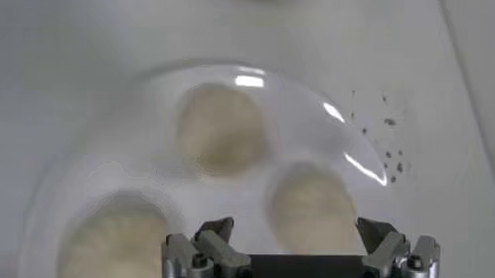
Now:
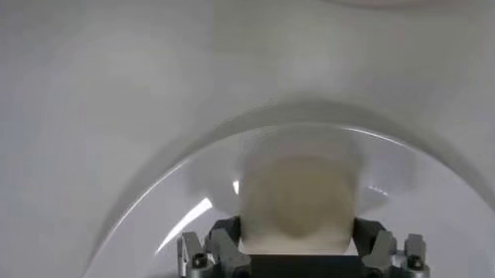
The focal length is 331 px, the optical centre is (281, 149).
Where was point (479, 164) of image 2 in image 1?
[338, 100]
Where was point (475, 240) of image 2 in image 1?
[342, 145]
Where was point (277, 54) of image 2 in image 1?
[189, 27]
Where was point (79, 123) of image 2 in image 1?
[9, 77]
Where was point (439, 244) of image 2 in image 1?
[321, 151]
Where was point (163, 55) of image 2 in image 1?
[92, 24]
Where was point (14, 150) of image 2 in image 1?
out of view
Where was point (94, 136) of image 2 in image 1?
[28, 87]
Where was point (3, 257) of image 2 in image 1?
out of view
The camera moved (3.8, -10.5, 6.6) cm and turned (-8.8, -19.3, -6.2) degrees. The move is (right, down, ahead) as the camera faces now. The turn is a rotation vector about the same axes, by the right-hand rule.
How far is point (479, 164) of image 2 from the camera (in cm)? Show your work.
In image 1: (338, 100)
Lens distortion: small
Without the rotation = (338, 100) rotated by (8.8, 19.3, 6.2) degrees = (479, 50)
Parallax in y = 50 - 164 = -114 px
Pixels from centre = 50 - 149 = -99 px
Depth = (focal length * move down - pixels from centre * move ahead) / parallax = (331 * (-10.5) - (-99) * 6.6) / (-114) = (-3475.5 - (-653.4)) / (-114) = -2822.1 / (-114) = 24.8 cm
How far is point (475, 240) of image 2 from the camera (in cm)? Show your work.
In image 1: (342, 145)
Lens distortion: small
Without the rotation = (342, 145) rotated by (8.8, 19.3, 6.2) degrees = (475, 104)
Parallax in y = 104 - 240 = -136 px
Pixels from centre = 104 - 149 = -45 px
Depth = (focal length * move down - pixels from centre * move ahead) / parallax = (331 * (-10.5) - (-45) * 6.6) / (-136) = (-3475.5 - (-297)) / (-136) = -3178.5 / (-136) = 23.4 cm
